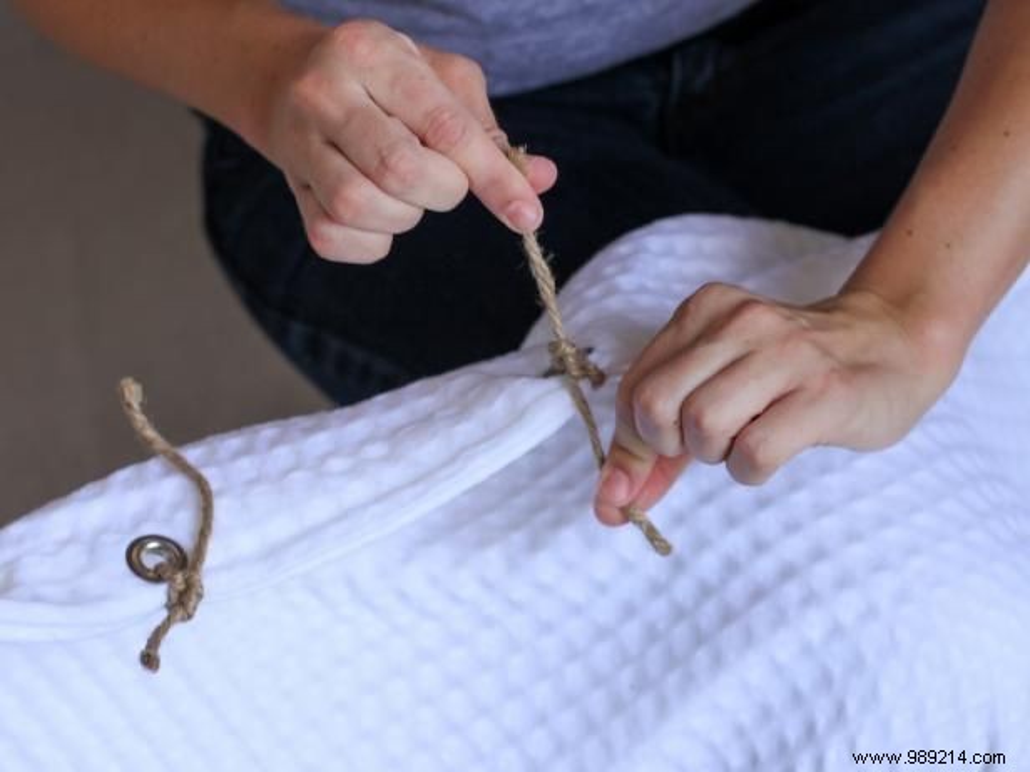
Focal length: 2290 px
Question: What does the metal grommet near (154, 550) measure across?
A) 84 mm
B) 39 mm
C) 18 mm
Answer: C

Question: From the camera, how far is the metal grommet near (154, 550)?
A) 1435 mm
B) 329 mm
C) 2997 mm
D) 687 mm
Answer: D

